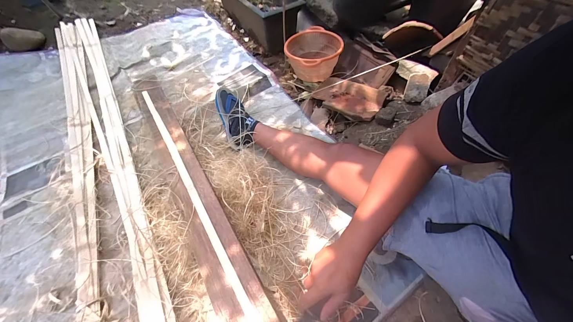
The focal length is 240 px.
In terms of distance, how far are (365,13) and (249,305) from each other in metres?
1.289

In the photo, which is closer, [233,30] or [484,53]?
[484,53]

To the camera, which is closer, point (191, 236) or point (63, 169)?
point (191, 236)

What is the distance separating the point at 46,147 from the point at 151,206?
64.2 cm

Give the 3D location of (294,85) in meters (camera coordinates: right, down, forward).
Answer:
(0.039, -0.349, 1.113)

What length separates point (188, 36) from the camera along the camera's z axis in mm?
1295

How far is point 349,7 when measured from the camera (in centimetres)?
111.0

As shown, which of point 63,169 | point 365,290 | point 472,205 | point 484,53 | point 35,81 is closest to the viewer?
point 472,205

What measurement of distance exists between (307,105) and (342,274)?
2.446 ft

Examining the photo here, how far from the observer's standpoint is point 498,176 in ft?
1.495

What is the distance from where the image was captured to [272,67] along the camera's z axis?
1.183 m

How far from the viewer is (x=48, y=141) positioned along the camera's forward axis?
983 millimetres

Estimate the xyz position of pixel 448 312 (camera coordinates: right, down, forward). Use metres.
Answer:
(0.366, 0.341, 0.543)

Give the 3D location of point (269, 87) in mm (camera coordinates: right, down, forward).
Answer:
(-75, -334, 1087)

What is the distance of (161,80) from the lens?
3.766ft

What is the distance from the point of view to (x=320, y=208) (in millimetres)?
722

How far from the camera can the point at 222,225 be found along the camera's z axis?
1.996 ft

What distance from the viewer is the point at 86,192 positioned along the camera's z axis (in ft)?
2.682

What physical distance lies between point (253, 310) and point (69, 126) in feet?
3.503

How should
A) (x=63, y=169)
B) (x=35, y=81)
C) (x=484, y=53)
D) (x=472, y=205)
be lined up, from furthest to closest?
(x=35, y=81) → (x=63, y=169) → (x=484, y=53) → (x=472, y=205)

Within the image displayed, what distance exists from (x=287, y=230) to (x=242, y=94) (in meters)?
0.625

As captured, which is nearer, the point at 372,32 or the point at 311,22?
the point at 372,32

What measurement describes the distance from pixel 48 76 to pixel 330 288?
1.538 meters
